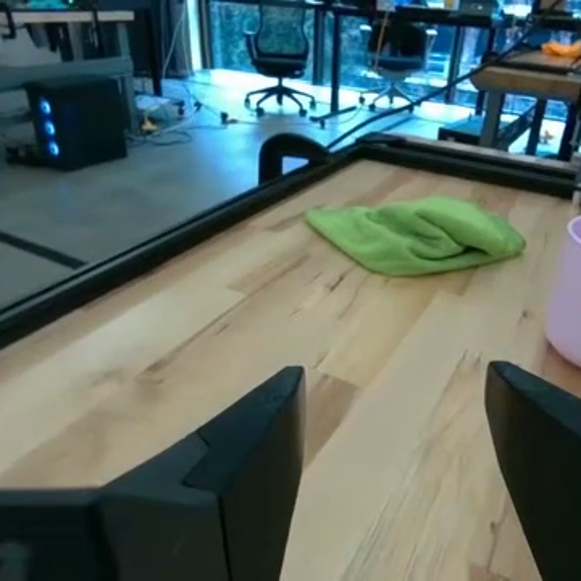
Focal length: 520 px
Which half, top or bottom, does the green cloth near x=431, y=234 occupy after the frame is given a three-quarter turn clockwise?
top
Say someone nudges the green cloth near x=431, y=234 straight away from the middle of the picture. Would it slide left or right?
right
